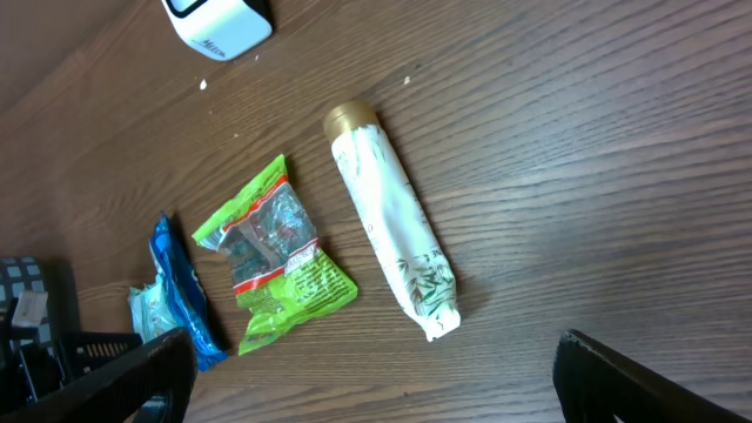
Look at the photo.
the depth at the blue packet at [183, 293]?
The camera is 45.0 centimetres from the blue packet at [183, 293].
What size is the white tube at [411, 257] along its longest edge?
I'd put the white tube at [411, 257] at 20.0 centimetres.
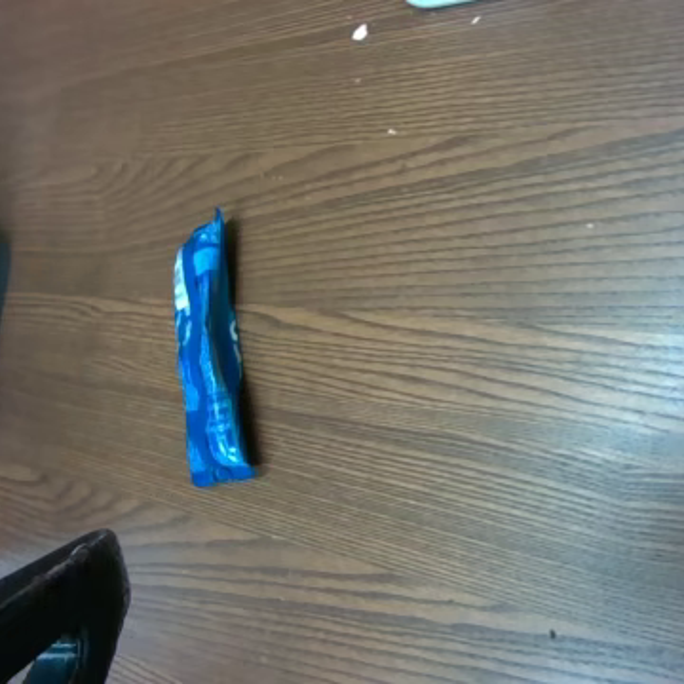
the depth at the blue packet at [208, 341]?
The camera is 43.3 centimetres from the blue packet at [208, 341].
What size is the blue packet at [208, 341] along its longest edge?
I'd put the blue packet at [208, 341] at 18.4 centimetres.
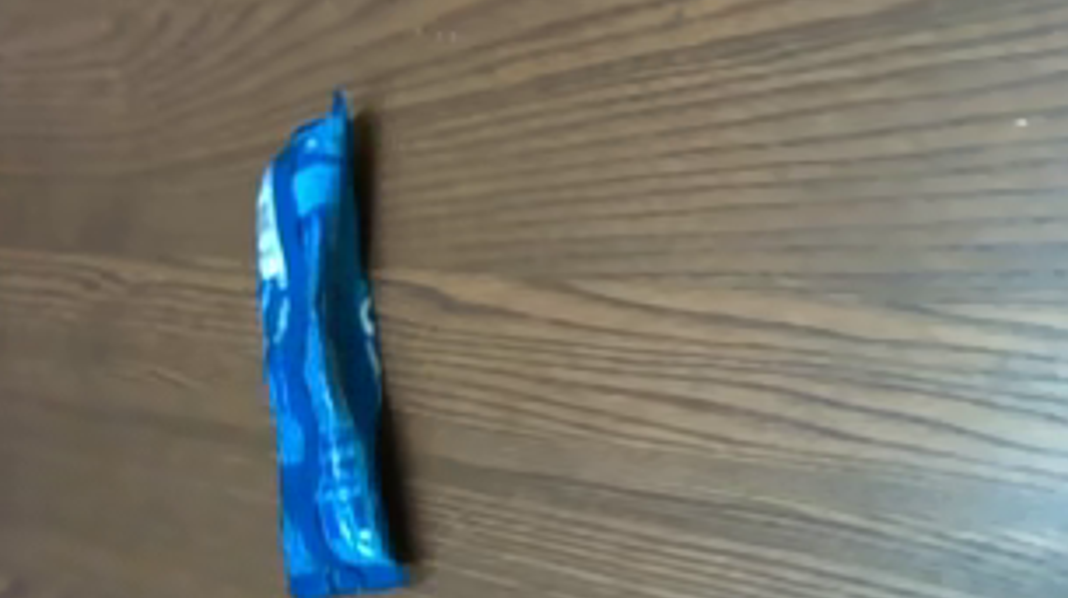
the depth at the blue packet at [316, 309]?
The camera is 43.7 centimetres from the blue packet at [316, 309].
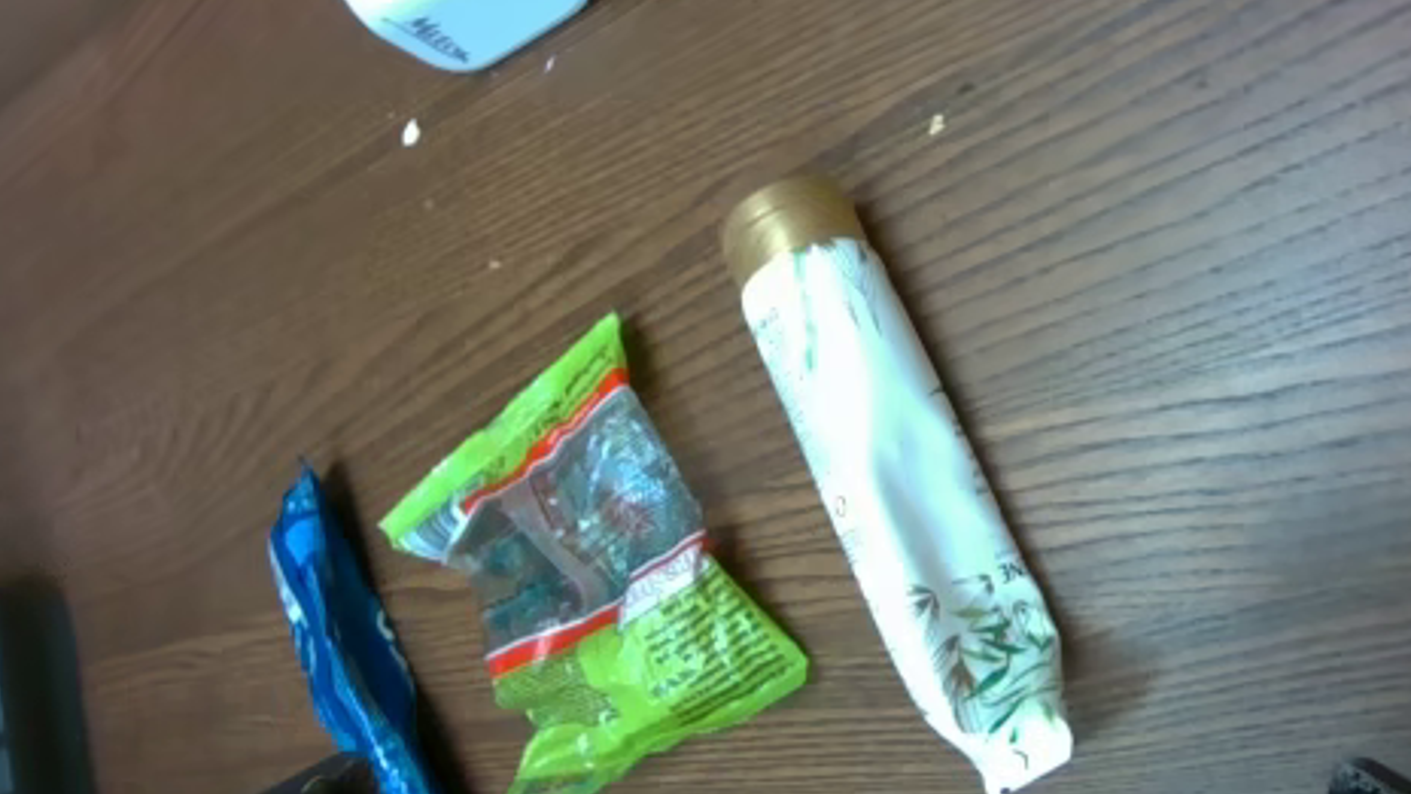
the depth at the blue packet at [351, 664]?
The camera is 45.2 centimetres from the blue packet at [351, 664].
